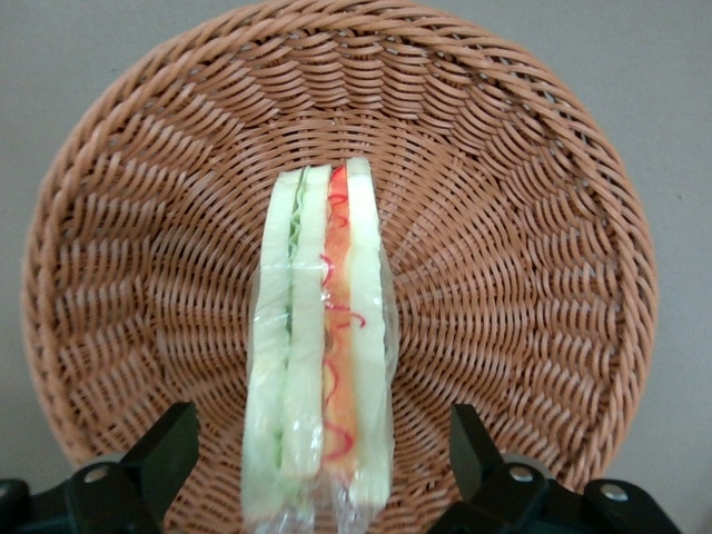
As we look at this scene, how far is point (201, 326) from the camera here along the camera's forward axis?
0.790ft

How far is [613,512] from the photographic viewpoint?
0.295 ft

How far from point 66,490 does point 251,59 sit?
16.9cm

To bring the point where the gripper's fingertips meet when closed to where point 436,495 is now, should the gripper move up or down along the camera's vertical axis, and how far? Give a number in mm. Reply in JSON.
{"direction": "down", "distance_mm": 75}

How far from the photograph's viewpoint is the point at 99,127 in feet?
0.597

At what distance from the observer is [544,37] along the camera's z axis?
231mm

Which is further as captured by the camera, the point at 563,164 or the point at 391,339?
the point at 563,164

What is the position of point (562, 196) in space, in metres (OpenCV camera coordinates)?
(0.096, -0.036, 0.203)

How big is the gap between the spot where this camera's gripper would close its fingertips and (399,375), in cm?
9.2

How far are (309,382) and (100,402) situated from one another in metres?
0.142

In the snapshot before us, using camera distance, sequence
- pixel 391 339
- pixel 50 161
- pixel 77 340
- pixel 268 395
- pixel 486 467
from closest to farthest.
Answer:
pixel 486 467, pixel 268 395, pixel 391 339, pixel 77 340, pixel 50 161

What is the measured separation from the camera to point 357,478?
0.133m

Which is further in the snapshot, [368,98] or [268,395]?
[368,98]

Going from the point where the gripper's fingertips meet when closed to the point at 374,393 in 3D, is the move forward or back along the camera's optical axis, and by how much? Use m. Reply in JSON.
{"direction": "back", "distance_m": 0.019}

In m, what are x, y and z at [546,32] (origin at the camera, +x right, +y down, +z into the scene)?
(0.101, -0.129, 0.231)

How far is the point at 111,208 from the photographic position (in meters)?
0.208

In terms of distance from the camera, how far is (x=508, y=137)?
0.202 meters

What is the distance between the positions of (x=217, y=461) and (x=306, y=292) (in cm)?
14.8

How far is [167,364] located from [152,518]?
0.574ft

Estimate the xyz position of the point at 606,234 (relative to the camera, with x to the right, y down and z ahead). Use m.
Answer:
(0.112, -0.017, 0.194)

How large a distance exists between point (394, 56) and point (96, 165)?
5.55 inches

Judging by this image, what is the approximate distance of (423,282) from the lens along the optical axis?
23.8cm

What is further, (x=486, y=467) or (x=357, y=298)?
(x=357, y=298)

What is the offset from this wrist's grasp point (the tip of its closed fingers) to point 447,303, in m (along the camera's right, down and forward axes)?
(0.061, -0.036, 0.076)

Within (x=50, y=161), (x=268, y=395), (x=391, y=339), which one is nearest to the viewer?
(x=268, y=395)

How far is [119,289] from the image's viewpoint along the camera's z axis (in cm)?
22.8

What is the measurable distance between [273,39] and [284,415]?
15.0 centimetres
